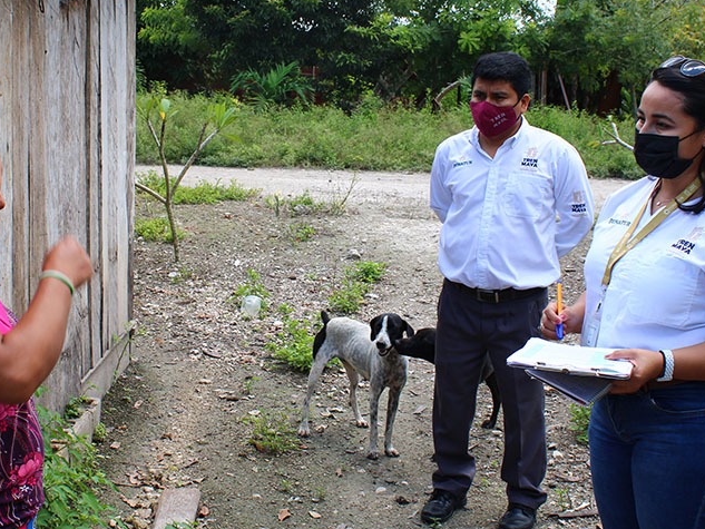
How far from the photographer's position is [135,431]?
18.7ft

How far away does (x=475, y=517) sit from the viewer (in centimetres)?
486

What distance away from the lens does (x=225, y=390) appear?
21.5 ft

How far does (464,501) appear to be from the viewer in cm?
494

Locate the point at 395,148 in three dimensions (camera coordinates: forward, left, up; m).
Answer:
(19.19, -0.87, 2.34)

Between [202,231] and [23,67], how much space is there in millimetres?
6733

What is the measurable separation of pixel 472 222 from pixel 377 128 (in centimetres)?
1632

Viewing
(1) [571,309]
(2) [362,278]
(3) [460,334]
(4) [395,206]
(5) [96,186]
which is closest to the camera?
(1) [571,309]

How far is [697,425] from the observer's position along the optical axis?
107 inches

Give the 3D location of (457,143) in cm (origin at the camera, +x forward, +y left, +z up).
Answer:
(472, -52, 60)

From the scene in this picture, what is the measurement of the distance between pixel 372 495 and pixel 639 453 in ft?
8.32

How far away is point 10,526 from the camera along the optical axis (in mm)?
2157

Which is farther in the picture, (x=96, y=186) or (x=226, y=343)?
(x=226, y=343)

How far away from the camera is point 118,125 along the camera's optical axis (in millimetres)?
5959

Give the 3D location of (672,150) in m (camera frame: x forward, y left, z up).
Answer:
(2.78, -0.92, 0.33)

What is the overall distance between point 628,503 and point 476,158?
209 cm

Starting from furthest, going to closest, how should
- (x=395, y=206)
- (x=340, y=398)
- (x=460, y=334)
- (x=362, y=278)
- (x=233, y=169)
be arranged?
(x=233, y=169) > (x=395, y=206) > (x=362, y=278) > (x=340, y=398) > (x=460, y=334)

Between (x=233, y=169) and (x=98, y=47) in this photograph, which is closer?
(x=98, y=47)

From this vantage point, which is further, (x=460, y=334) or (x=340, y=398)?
(x=340, y=398)

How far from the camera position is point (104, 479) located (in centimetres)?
429

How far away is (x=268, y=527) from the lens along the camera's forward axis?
4.76 m

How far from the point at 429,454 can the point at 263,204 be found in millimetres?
7700

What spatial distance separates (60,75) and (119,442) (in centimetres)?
215
